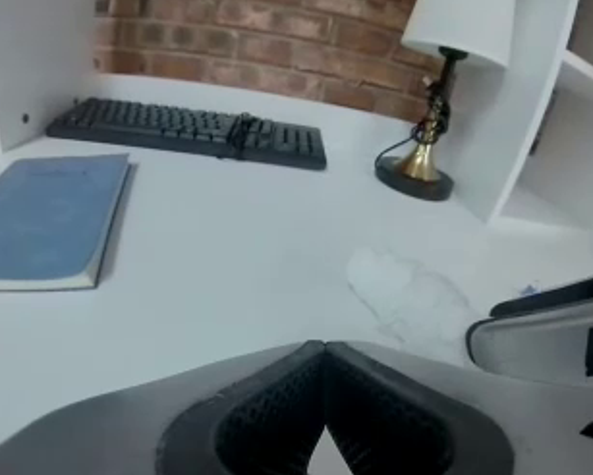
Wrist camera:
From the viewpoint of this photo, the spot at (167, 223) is twenty-six centimetres away.
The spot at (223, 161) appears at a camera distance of thirty-nine centimetres.
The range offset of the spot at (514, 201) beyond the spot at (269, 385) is thirty-five centimetres.
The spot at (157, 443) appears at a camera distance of five centimetres.
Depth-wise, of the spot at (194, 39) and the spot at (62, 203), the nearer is the spot at (62, 203).
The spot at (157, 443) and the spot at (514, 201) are fifty-seven centimetres apart.
